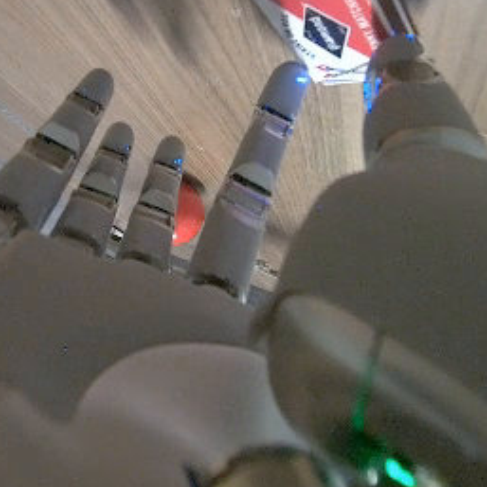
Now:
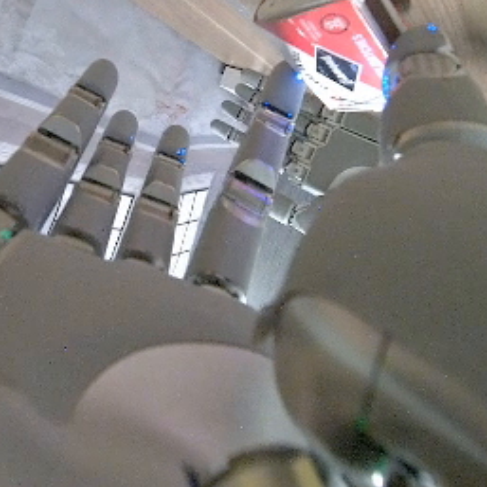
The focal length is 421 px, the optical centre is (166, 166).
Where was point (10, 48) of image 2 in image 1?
out of view
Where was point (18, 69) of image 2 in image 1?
out of view
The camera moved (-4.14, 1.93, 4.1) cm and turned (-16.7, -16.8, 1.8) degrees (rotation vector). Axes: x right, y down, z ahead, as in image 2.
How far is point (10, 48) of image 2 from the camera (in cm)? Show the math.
Match in image 1: out of view, so can't triangulate
Depth ~ 59.3 cm
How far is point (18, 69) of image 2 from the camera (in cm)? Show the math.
Match in image 1: out of view, so can't triangulate
Depth ~ 60.8 cm
